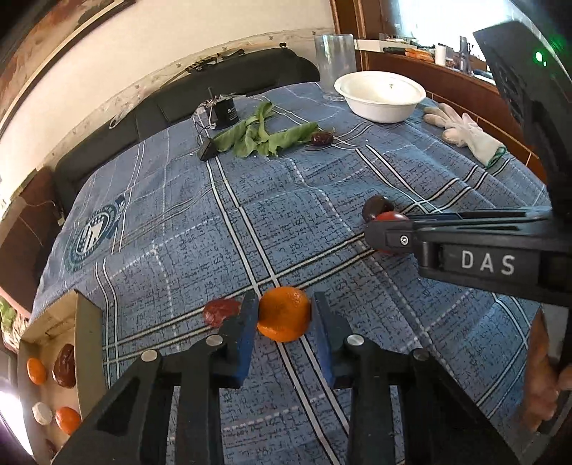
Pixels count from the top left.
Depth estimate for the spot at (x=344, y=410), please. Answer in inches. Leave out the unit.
3.6
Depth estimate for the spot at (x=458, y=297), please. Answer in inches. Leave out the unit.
4.6
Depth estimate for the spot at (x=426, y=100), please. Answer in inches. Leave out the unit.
12.7
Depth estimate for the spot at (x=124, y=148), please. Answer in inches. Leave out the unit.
36.3
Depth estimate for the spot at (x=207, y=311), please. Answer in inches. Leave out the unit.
5.2
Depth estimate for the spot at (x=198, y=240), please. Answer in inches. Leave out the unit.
6.8
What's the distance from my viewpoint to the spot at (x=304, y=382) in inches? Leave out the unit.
4.2
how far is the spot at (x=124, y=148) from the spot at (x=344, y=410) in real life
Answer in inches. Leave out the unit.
55.3
